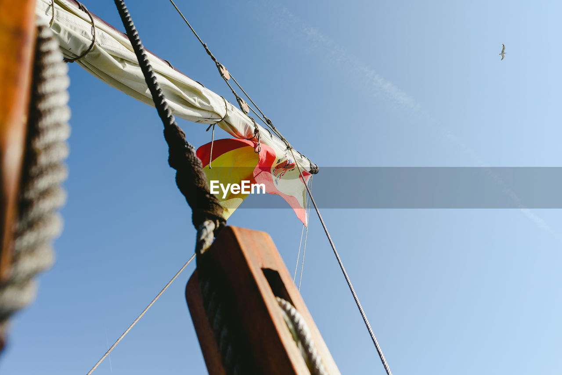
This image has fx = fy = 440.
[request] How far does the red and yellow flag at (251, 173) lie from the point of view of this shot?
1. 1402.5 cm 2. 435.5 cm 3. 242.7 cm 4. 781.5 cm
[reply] 2
